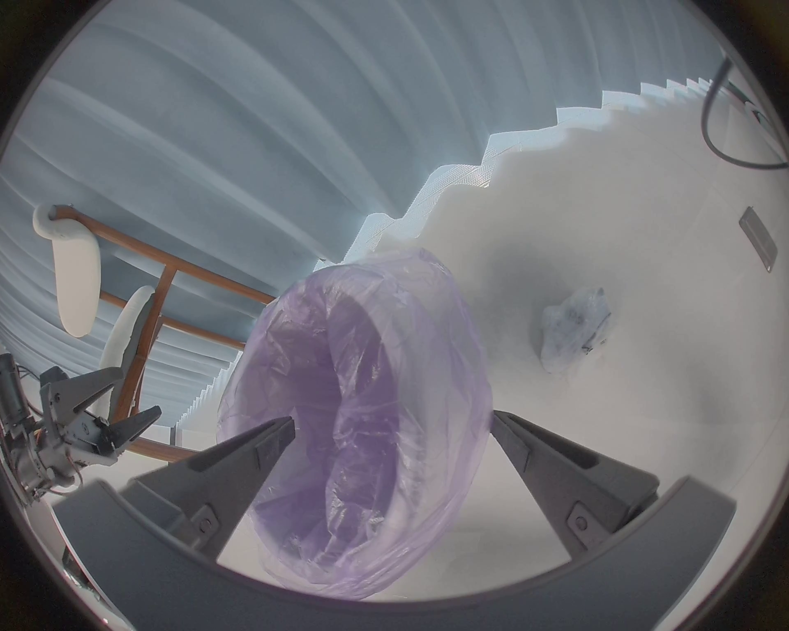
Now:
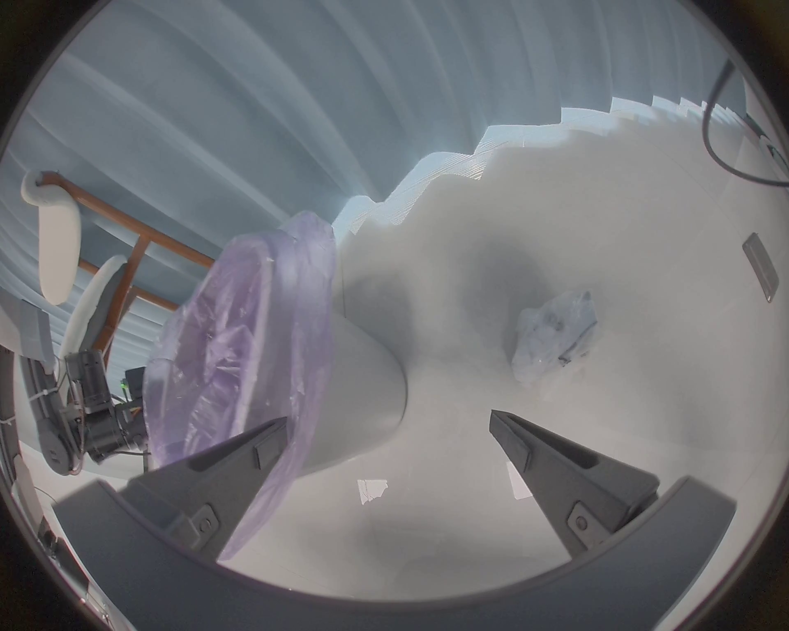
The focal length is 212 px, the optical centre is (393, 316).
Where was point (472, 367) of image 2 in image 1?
[503, 365]
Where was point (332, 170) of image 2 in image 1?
[347, 191]
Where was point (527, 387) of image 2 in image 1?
[555, 378]
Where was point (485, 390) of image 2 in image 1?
[516, 385]
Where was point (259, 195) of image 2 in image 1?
[281, 220]
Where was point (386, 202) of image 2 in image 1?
[404, 218]
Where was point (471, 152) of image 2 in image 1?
[479, 162]
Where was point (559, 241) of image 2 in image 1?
[570, 240]
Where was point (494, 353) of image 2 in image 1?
[522, 350]
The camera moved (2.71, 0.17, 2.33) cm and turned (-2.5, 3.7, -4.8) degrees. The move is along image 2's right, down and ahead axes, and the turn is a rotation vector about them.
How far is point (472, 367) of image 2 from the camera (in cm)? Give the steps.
Same point in image 1: (503, 365)
Lens distortion: too large to triangulate
Depth by eye: about 26.0 cm
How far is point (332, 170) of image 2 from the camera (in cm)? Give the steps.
Same point in image 1: (347, 191)
Lens distortion: too large to triangulate
Depth by eye: about 42.5 cm
